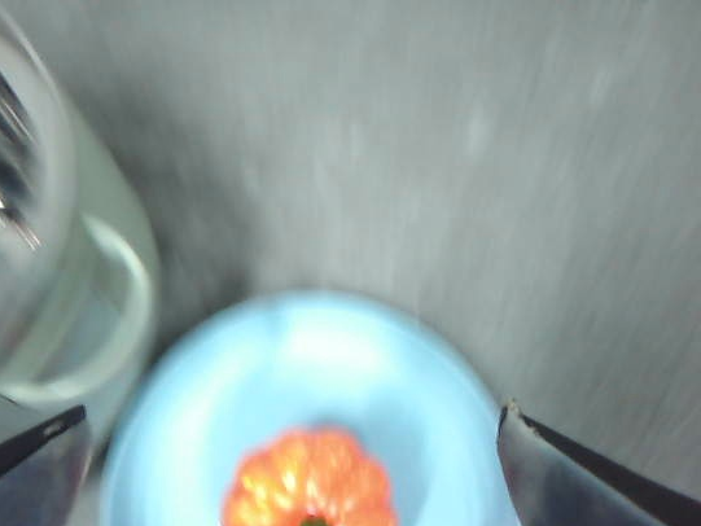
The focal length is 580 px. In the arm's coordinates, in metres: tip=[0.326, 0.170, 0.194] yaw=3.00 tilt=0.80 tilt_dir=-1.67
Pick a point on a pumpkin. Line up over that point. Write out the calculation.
Pumpkin: at (307, 505)
Going straight down, the gripper lands at: (306, 493)
Gap right in the picture ≈ 0.001 m
Gap up in the picture ≈ -0.005 m
Picture right, in the arm's axes = (cos(yaw), sin(yaw)) = (cos(3.00), sin(3.00)) = (-0.990, 0.141)
Picture up, in the arm's axes = (-sin(yaw), cos(yaw)) = (-0.141, -0.990)
Move = gap right × picture right + gap up × picture up = 0.001 × (-0.990, 0.141) + (-0.005) × (-0.141, -0.990) = (0.000, 0.005) m
New position = tip + move = (0.326, 0.170) + (0.000, 0.005) = (0.326, 0.175) m
Length of the move = √(0.000² + 0.005²) = 0.005 m
Lined up before the move (within 0.02 m)? 0.005 < 0.02, so yes
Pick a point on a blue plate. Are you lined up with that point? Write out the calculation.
Blue plate: at (279, 363)
Going straight down, the gripper lands at: (306, 493)
Gap right in the picture ≈ -0.017 m
Gap up in the picture ≈ 0.075 m
Picture right, in the arm's axes = (cos(yaw), sin(yaw)) = (cos(3.00), sin(3.00)) = (-0.990, 0.141)
Picture up, in the arm's axes = (-sin(yaw), cos(yaw)) = (-0.141, -0.990)
Move = gap right × picture right + gap up × picture up = -0.017 × (-0.990, 0.141) + 0.075 × (-0.141, -0.990) = (0.006, -0.077) m
New position = tip + move = (0.326, 0.170) + (0.006, -0.077) = (0.332, 0.093) m
Length of the move = √(0.006² + (-0.077)²) = 0.077 m
Lined up (within 0.02 m)? 0.077 ≥ 0.02, so no
